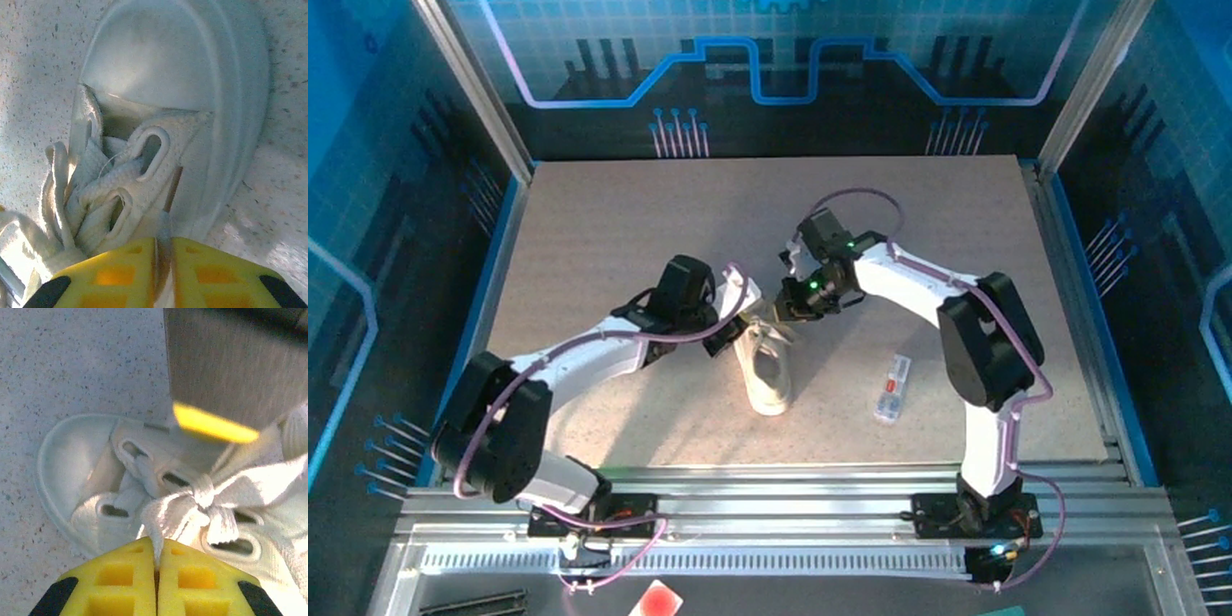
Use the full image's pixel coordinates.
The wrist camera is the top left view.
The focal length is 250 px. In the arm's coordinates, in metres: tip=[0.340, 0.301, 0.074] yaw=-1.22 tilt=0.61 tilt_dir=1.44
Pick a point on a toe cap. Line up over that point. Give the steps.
Toe cap: at (171, 70)
Going straight down, the gripper lands at: (165, 247)
Offset right in the picture ≈ -0.001 m
Offset up in the picture ≈ 0.064 m
Picture right, in the arm's axes = (cos(yaw), sin(yaw)) = (cos(-1.22), sin(-1.22)) = (0.344, -0.939)
Picture up, in the arm's axes = (-sin(yaw), cos(yaw)) = (0.939, 0.344)
Move = offset right × picture right + offset up × picture up = -0.001 × (0.344, -0.939) + 0.064 × (0.939, 0.344) = (0.060, 0.023) m
New position = tip + move = (0.340, 0.301) + (0.060, 0.023) = (0.400, 0.324) m
Length of the move = √(0.060² + 0.023²) = 0.064 m
Lined up to begin with (within 0.02 m)? 0.064 ≥ 0.02, so no
